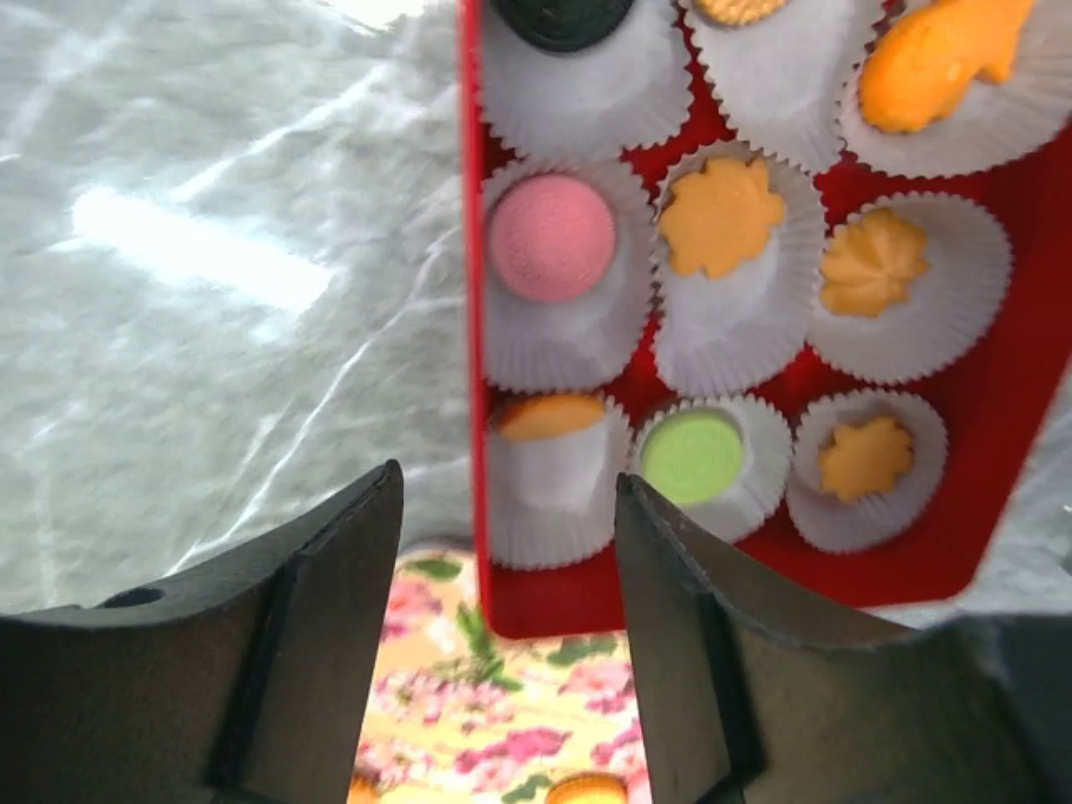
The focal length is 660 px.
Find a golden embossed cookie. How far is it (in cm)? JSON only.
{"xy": [865, 459], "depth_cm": 28.0}
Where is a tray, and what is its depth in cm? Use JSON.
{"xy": [992, 397], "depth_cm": 25.2}
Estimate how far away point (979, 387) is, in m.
0.256
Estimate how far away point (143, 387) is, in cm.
24.3
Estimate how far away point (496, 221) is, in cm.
22.2
